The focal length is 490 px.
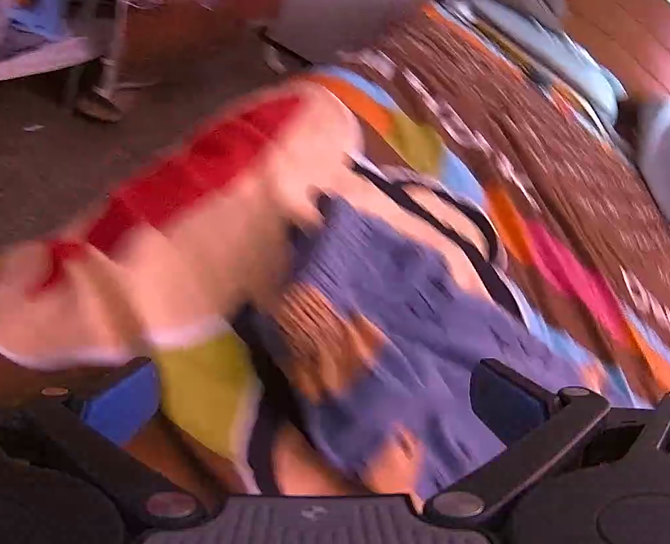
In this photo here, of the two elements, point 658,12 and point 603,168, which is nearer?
point 603,168

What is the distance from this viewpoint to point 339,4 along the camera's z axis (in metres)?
1.321

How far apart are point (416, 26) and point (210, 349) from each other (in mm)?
868

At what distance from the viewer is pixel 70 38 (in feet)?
2.327

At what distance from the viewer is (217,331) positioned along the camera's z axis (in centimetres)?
18.2

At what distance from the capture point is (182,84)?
1077 millimetres

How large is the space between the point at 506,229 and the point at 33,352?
42.3cm

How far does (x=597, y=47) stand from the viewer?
1.492 metres

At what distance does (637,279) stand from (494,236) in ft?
1.124

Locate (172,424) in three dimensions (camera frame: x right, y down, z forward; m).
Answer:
(-0.053, 0.051, 0.149)

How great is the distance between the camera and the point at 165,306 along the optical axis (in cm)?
17.1

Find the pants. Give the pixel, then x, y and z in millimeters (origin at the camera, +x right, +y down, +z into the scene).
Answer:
(414, 314), at (40, 22, 244)

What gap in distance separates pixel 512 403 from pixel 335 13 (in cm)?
147.8

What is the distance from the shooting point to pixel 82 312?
0.505 feet

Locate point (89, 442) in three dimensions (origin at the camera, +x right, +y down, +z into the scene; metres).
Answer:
(-0.040, 0.029, 0.071)

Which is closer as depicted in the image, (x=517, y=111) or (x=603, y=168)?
(x=517, y=111)

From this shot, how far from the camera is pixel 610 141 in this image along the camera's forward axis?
1259 millimetres

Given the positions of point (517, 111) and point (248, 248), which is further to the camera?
point (517, 111)
